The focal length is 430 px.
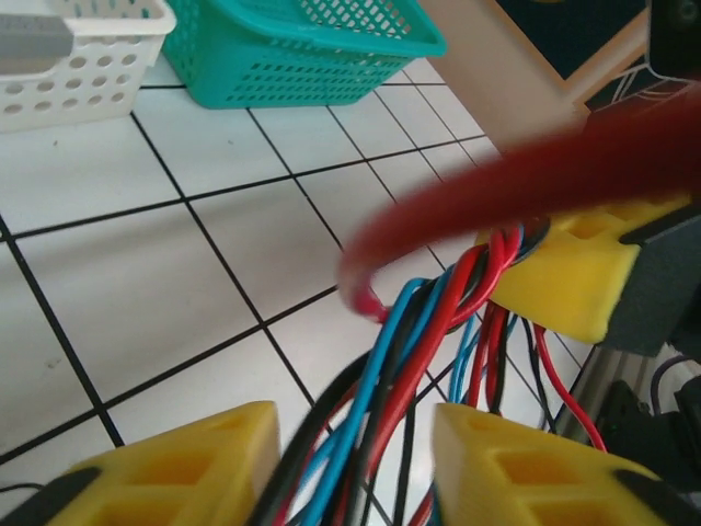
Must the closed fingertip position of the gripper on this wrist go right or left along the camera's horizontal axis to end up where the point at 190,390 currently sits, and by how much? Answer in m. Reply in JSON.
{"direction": "left", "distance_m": 0.086}

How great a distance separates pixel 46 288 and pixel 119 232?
0.051 metres

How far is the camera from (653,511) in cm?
5.5

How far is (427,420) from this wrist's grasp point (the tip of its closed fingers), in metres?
0.233

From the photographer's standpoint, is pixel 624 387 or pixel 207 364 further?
pixel 624 387

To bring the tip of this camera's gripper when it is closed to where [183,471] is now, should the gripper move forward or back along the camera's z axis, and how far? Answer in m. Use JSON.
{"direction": "back", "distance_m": 0.021}

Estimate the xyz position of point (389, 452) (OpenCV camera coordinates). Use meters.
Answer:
(0.026, 0.120, 0.277)

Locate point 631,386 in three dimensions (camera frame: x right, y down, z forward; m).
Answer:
(0.328, 0.140, 0.496)

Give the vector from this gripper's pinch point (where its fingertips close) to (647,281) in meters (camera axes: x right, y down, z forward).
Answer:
(0.083, -0.030, 0.028)

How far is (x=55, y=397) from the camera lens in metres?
0.196

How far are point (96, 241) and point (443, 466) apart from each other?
0.754 ft

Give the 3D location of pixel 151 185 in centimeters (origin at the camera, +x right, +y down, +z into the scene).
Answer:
(-12.8, -5.2, 28.0)

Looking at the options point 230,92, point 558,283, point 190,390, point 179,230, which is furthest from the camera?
point 230,92

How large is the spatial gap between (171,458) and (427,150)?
1.599 feet

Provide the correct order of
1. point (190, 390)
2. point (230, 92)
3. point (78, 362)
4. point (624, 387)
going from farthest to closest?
point (624, 387), point (230, 92), point (190, 390), point (78, 362)

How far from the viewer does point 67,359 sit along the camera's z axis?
205 millimetres

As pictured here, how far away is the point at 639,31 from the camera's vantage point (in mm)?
545

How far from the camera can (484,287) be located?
9.1cm

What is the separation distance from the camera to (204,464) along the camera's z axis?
0.071 metres

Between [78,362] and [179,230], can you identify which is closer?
[78,362]

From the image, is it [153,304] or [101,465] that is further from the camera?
[153,304]

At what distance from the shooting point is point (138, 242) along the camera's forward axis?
0.255 metres

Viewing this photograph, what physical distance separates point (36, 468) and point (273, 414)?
0.514 feet

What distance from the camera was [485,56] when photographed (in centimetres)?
66.5

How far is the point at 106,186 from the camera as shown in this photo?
262mm

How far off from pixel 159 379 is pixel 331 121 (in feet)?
0.988

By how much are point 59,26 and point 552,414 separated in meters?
0.444
